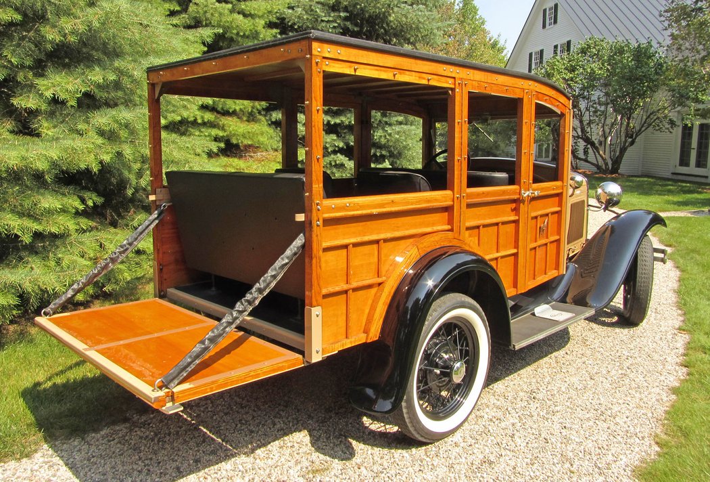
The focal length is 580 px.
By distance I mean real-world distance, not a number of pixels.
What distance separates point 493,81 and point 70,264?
138 inches

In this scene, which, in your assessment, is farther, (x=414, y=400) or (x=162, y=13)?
(x=162, y=13)

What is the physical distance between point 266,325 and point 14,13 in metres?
3.32

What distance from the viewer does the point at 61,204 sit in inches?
184

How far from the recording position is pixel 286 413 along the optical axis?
3.65 metres

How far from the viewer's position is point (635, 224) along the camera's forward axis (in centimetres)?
517

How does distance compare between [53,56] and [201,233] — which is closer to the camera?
[201,233]

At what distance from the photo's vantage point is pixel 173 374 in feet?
8.18

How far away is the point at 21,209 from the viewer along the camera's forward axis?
14.5 ft

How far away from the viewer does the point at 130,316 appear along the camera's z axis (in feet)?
11.8

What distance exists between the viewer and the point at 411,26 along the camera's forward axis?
9.65 meters

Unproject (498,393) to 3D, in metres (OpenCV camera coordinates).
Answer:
(0.97, 1.03, 3.94)

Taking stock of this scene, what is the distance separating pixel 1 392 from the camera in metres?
3.83

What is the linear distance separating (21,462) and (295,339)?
1614 millimetres

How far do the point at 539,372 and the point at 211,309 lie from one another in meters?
2.42

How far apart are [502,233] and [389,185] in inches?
33.1

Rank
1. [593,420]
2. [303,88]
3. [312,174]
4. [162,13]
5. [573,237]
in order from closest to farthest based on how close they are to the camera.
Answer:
1. [312,174]
2. [593,420]
3. [303,88]
4. [573,237]
5. [162,13]

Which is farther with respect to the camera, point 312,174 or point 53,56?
point 53,56

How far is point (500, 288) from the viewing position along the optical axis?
11.9 feet

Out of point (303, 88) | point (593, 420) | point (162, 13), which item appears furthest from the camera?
point (162, 13)

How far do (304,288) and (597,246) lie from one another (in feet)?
10.2

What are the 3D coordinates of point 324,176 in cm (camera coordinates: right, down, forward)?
(-21, -44, 397)

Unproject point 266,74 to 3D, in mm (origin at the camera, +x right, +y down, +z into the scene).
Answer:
(-577, -1077, 3781)
